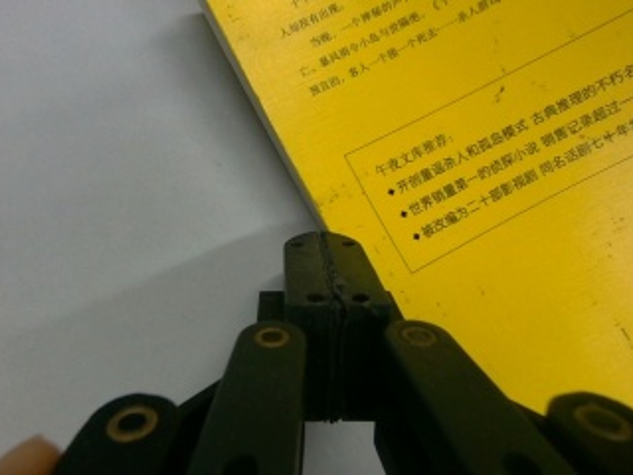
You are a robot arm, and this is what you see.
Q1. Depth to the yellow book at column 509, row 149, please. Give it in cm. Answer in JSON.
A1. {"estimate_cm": 9.9}

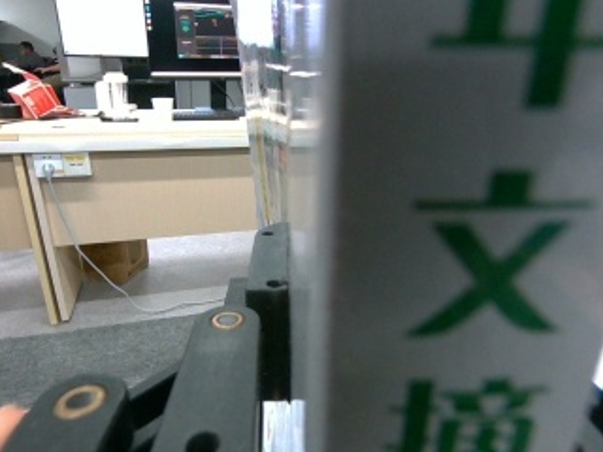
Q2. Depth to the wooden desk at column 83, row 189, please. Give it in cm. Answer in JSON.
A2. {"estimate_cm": 140.1}

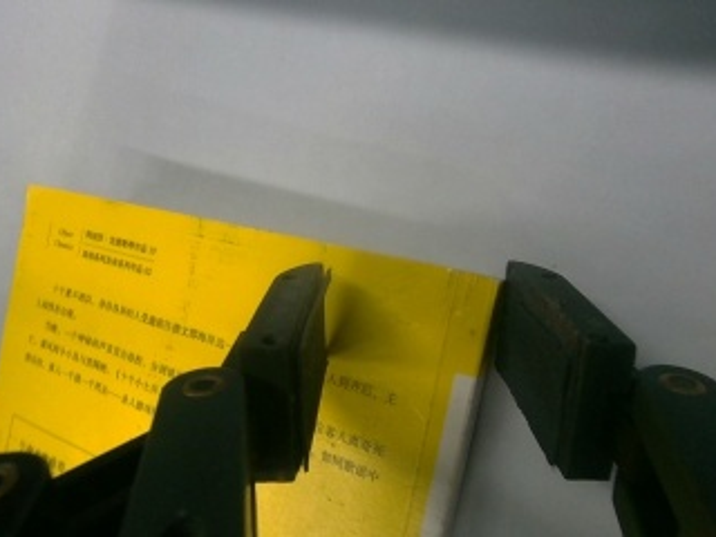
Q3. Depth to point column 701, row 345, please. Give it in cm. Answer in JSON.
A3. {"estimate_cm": 8.8}

